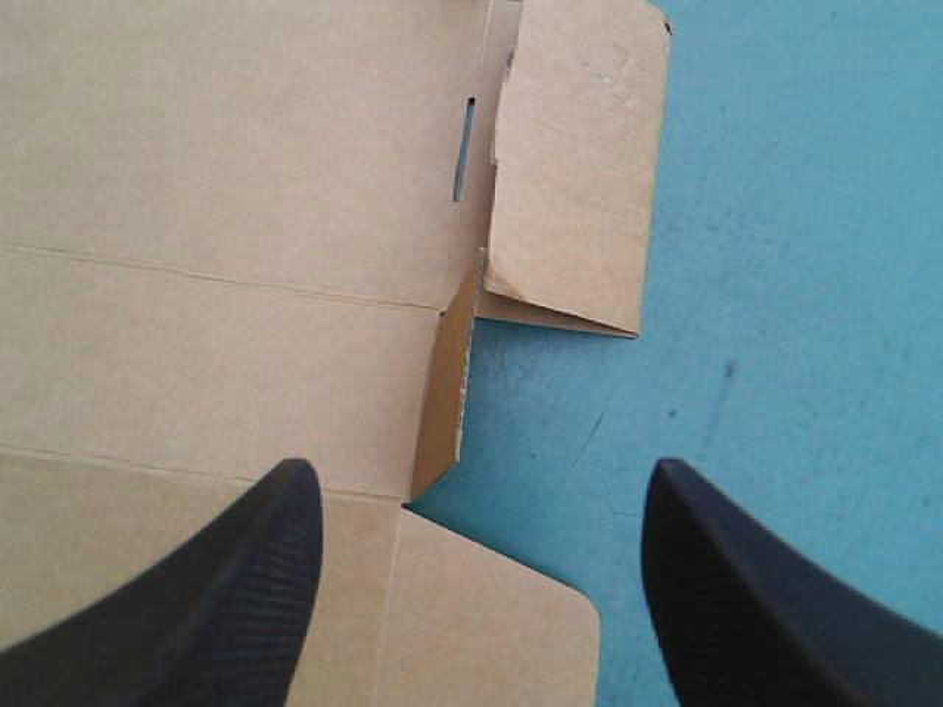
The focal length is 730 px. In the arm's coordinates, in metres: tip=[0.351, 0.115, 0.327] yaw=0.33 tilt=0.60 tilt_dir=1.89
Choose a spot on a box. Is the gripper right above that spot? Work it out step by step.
Box: at (254, 199)
Going straight down, the gripper lands at: (465, 498)
Offset right in the image ≈ -0.115 m
Offset up in the image ≈ 0.151 m
Image right, in the arm's axes = (cos(yaw), sin(yaw)) = (cos(0.33), sin(0.33)) = (0.946, 0.324)
Image up, in the arm's axes = (-sin(yaw), cos(yaw)) = (-0.324, 0.946)
Move = offset right · image right + offset up · image up = -0.115 · (0.946, 0.324) + 0.151 · (-0.324, 0.946) = (-0.158, 0.106) m
New position = tip + move = (0.351, 0.115) + (-0.158, 0.106) = (0.193, 0.221) m
Distance to move = √((-0.158)² + 0.106²) = 0.190 m
Lined up (within 0.02 m)? 0.190 ≥ 0.02, so no
